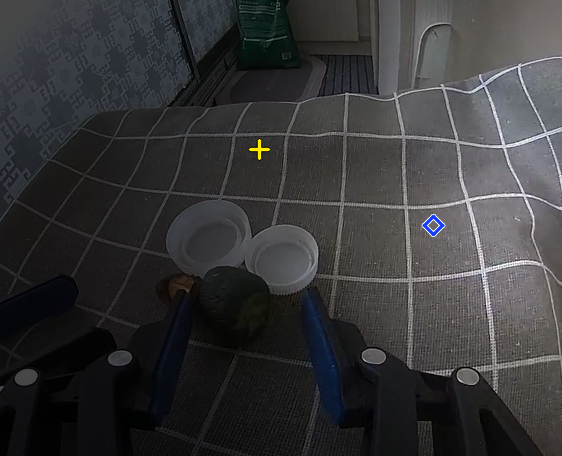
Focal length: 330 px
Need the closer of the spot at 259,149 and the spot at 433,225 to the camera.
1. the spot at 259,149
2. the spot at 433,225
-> 2
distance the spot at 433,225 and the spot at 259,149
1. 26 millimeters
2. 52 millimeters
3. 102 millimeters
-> 3
